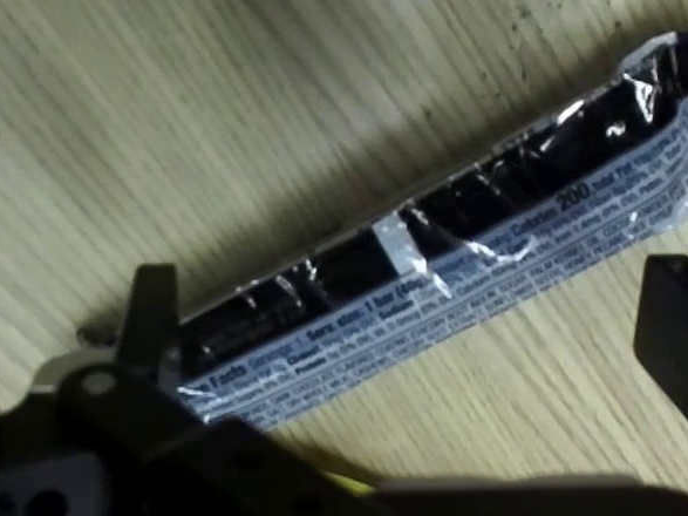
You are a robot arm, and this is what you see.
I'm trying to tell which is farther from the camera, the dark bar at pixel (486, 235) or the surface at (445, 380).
the surface at (445, 380)
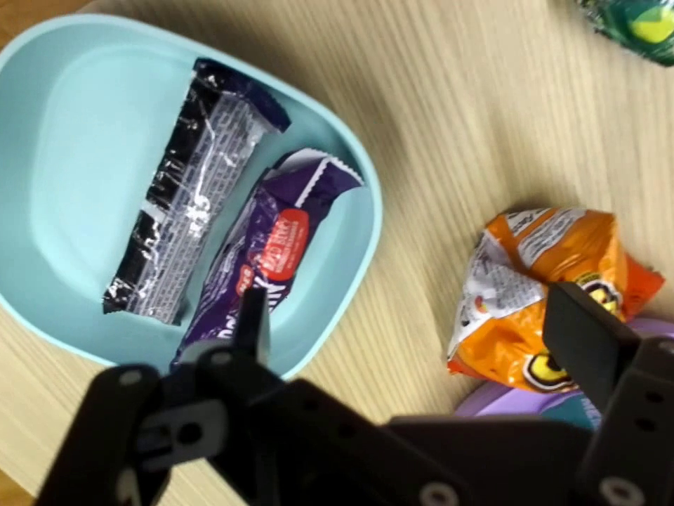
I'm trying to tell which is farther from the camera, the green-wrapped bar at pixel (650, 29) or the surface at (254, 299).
the green-wrapped bar at pixel (650, 29)
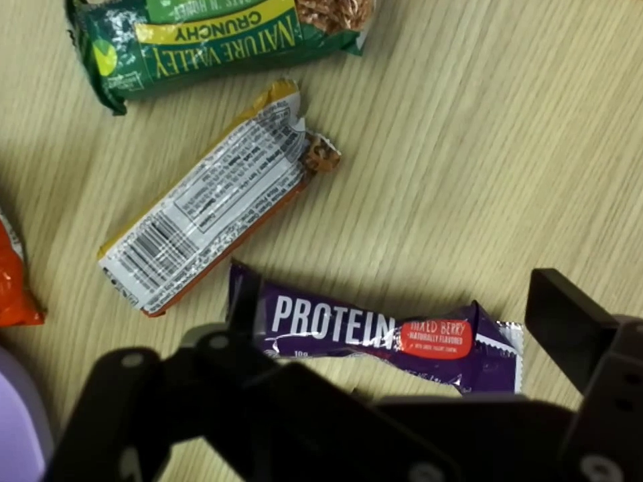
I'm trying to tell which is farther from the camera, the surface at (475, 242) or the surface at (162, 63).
the surface at (475, 242)
